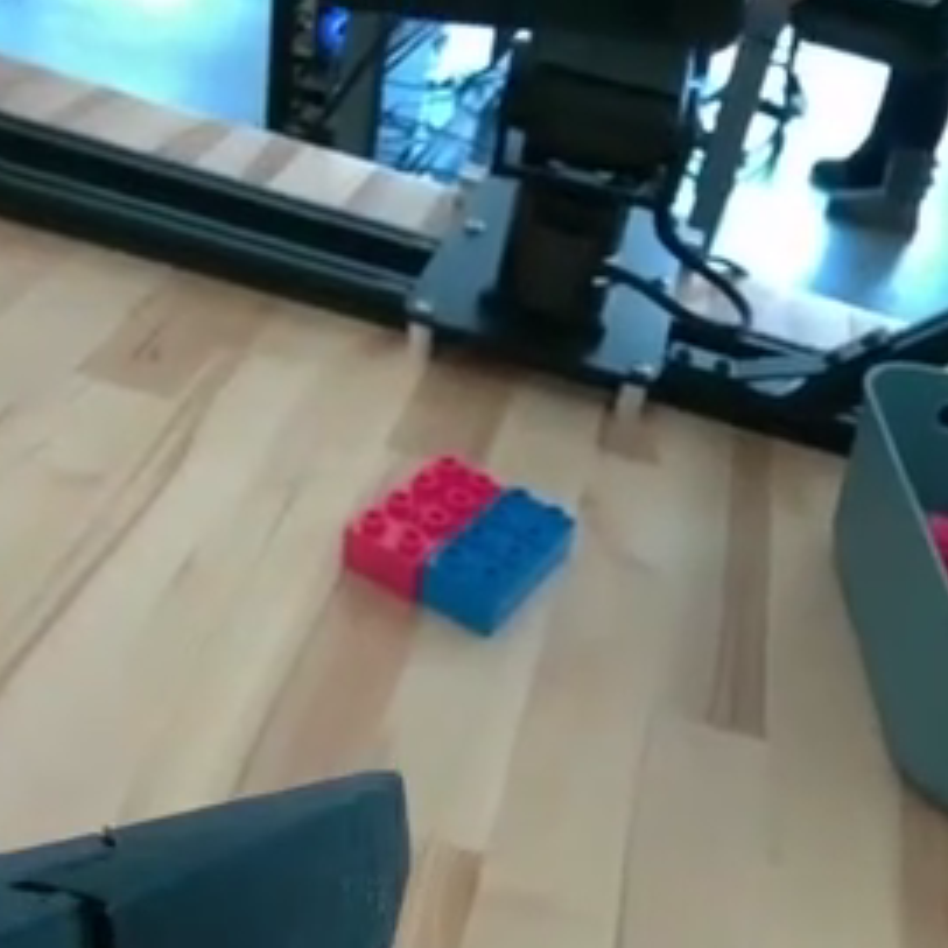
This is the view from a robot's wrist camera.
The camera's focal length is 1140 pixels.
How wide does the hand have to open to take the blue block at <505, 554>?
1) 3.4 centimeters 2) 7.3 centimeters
1
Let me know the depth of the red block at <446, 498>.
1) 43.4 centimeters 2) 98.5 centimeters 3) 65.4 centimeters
1
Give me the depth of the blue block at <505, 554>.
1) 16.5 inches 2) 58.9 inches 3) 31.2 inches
1
